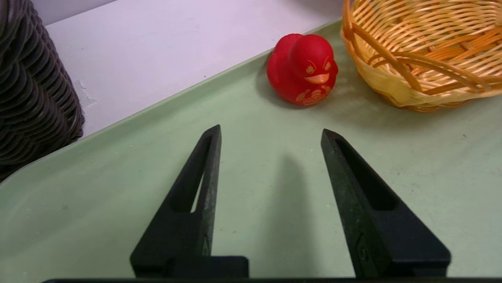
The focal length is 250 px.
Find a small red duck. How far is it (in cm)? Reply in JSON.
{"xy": [302, 70], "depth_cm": 14.3}
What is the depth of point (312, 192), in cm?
14.2
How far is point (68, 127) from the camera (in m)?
0.154
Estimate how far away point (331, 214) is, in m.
0.134
